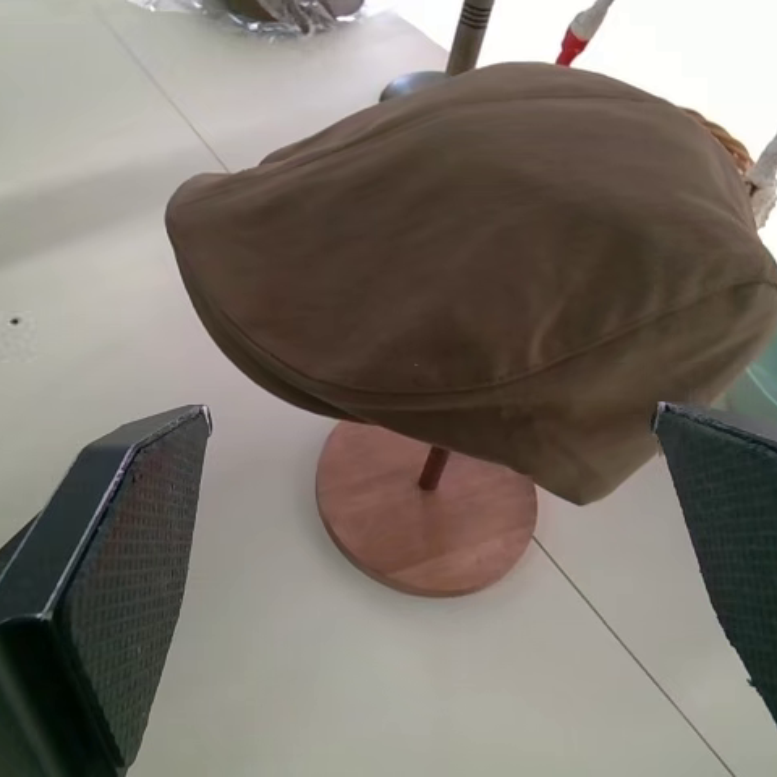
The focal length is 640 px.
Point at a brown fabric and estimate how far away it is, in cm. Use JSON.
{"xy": [512, 258], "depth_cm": 18.8}
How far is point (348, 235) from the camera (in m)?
0.211
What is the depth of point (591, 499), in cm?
22.8
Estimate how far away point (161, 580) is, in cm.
8.1
